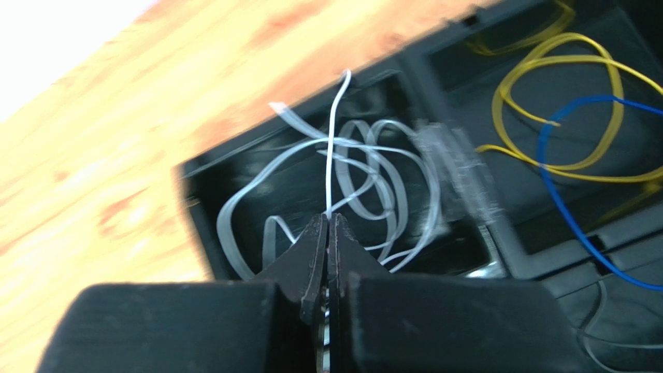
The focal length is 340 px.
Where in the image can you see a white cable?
(333, 140)

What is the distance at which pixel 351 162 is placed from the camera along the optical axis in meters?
0.241

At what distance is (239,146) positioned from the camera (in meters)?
0.184

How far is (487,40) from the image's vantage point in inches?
6.72

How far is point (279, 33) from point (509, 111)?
18.0cm

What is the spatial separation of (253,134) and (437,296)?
16.3 cm

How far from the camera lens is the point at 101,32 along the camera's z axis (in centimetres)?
29.6

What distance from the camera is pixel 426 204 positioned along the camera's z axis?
0.756ft

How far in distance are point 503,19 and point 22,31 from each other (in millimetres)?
367

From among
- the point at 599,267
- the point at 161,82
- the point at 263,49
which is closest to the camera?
the point at 599,267

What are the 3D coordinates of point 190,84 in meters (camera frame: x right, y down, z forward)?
(-0.115, -0.086, 0.282)

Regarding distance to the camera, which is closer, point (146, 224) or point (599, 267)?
point (599, 267)

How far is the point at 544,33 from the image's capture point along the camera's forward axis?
20.1 cm

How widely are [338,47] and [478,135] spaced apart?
121 millimetres

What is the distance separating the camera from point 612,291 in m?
0.202

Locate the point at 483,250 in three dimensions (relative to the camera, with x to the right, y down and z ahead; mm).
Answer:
(71, 30, 151)

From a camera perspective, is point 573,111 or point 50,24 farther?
point 50,24

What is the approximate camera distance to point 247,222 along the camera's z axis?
10.13 inches
